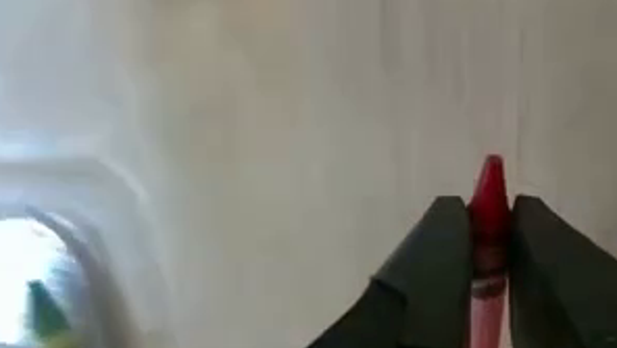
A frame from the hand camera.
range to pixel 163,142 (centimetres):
15.3
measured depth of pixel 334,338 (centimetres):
6.6
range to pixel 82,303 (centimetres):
18.2
